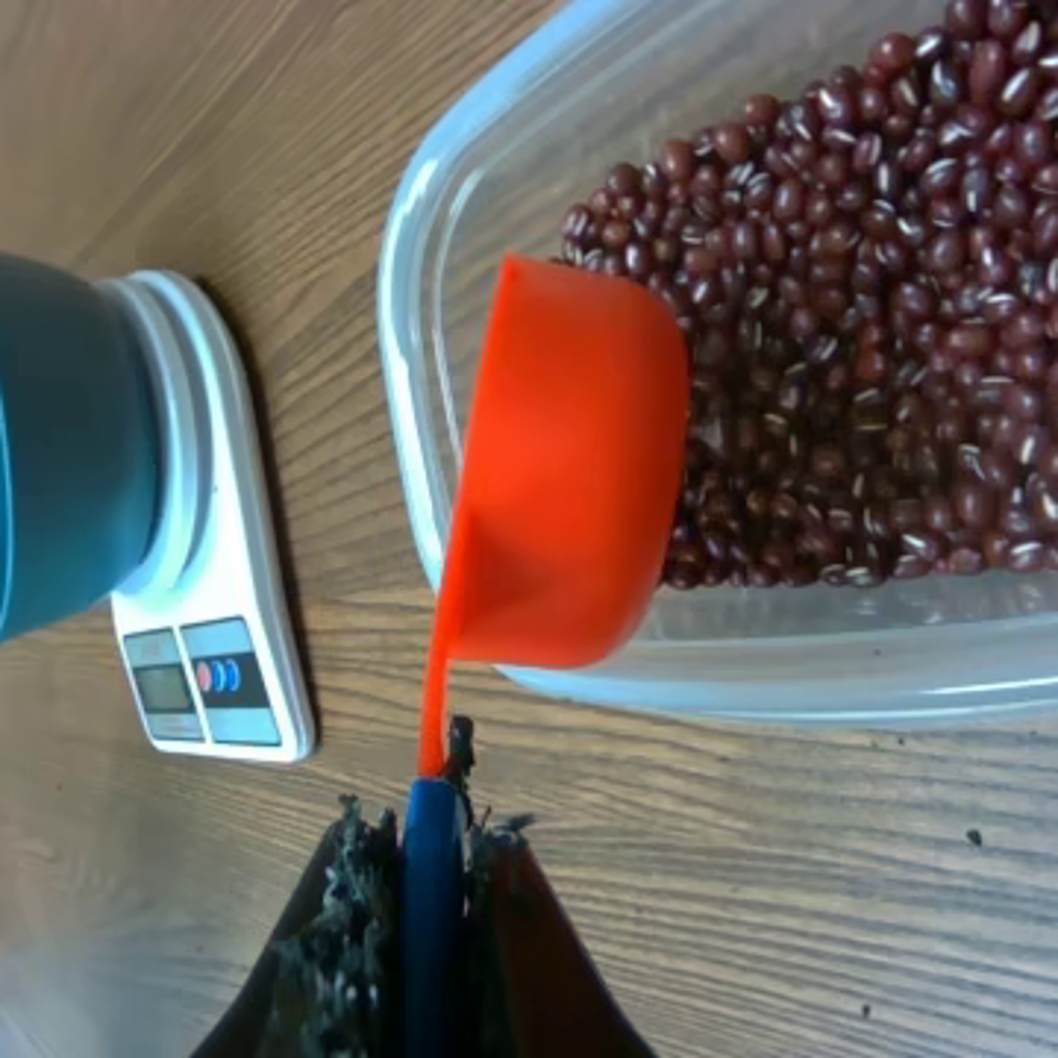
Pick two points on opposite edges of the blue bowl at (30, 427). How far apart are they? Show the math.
Actual size ≈ 13.9 cm
Edge pixels: (11, 256), (52, 621)
Apparent size = sqrt((52 - 11)^2 + (621 - 256)^2) = 367 px
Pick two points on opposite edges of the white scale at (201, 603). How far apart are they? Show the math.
Actual size ≈ 21.0 cm
Edge pixels: (138, 275), (229, 757)
Apparent size = sqrt((229 - 138)^2 + (757 - 275)^2) = 491 px
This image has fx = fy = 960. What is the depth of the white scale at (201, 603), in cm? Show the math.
Depth = focal length * actual size / apparent size = 960 * 21.0 / 491 = 41.1 cm
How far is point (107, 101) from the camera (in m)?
0.491
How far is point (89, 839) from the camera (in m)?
0.635
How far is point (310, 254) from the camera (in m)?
0.356
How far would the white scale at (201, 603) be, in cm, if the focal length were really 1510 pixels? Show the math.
Depth = focal length * actual size / apparent size = 1510 * 21.0 / 491 = 64.6 cm
